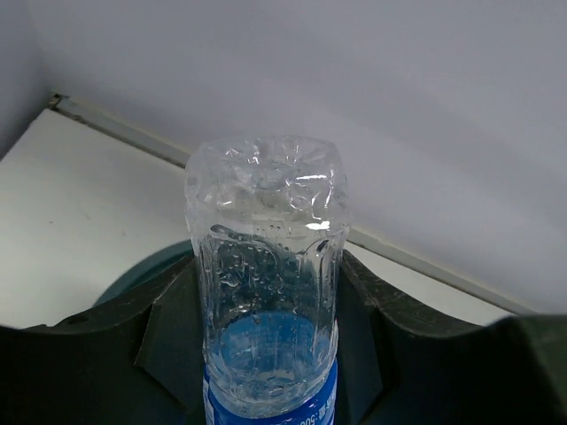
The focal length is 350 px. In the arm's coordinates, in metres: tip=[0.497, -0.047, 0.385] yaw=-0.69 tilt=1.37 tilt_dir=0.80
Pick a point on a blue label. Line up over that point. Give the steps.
Blue label: at (317, 411)
Spot straight below the gripper: (174, 346)
Offset right in the picture ~ 0.023 m
Offset up in the picture ~ -0.060 m
Picture right, in the arm's axes = (cos(yaw), sin(yaw)) = (cos(-0.69), sin(-0.69)) = (0.771, -0.637)
Picture up, in the arm's axes = (-sin(yaw), cos(yaw)) = (0.637, 0.771)
Move = offset right * picture right + offset up * picture up = 0.023 * (0.771, -0.637) + (-0.060) * (0.637, 0.771) = (-0.020, -0.061) m
New position = tip + move = (0.497, -0.047) + (-0.020, -0.061) = (0.477, -0.108) m
Distance to move = sqrt((-0.020)**2 + (-0.061)**2) = 0.064 m
Lined up before the move (within 0.02 m)? 0.064 >= 0.02, so no
